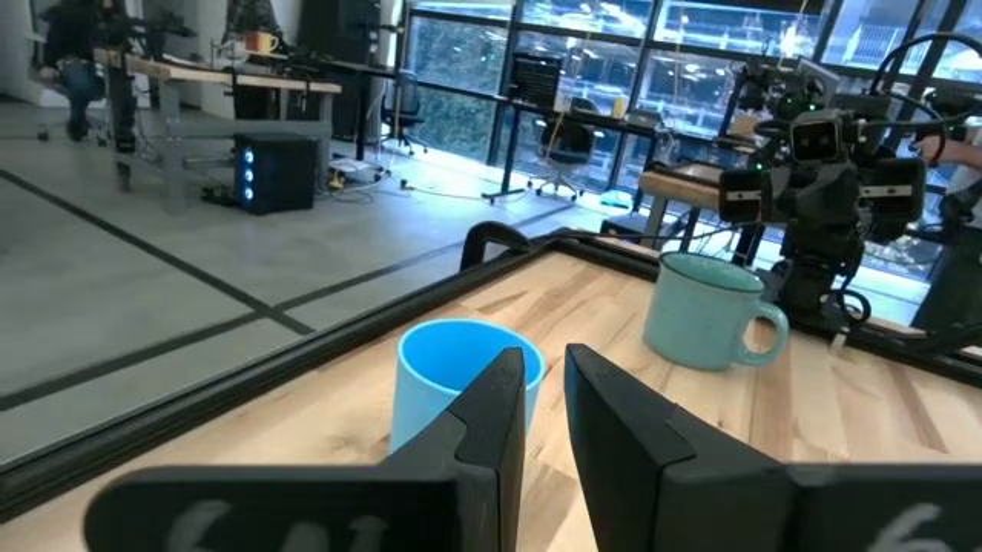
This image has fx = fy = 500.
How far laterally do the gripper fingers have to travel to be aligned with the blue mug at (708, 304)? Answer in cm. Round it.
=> Around 20 centimetres to the right.
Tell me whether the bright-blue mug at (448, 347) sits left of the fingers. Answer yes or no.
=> yes
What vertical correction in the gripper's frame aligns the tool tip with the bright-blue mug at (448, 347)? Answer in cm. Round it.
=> Move the gripper 10 centimetres down.
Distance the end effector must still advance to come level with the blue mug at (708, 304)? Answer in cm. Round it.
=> Around 36 centimetres to go.
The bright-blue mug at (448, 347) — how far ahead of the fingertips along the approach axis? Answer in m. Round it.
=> Something like 0.20 metres.
